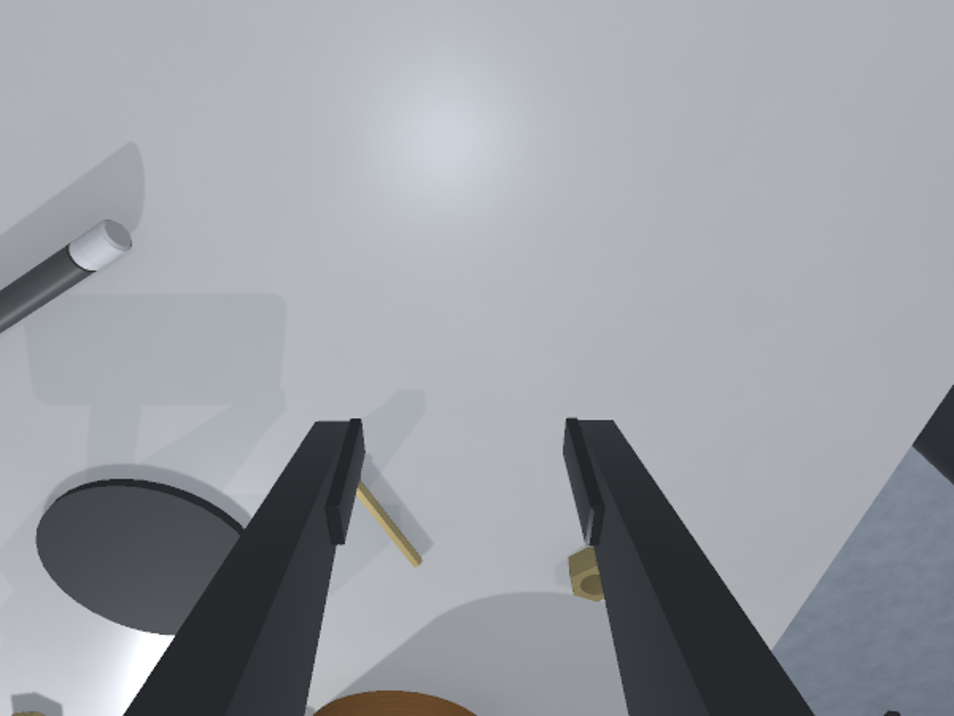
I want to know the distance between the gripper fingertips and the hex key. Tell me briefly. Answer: Distance from the fingertips to the hex key: 13.1 cm.
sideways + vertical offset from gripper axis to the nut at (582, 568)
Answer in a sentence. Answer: For a straight-on approach to the nut at (582, 568), shift the end effector 5.0 cm to the right and 12.2 cm down.
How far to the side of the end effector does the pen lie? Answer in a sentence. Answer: Seen from the wrist camera, the pen is offset from the fingertips by 13.0 cm to the left.
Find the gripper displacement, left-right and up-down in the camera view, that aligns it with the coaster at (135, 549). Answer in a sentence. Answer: Lining up the fingers on the coaster means moving them 13.6 cm to the left and 12.3 cm down.
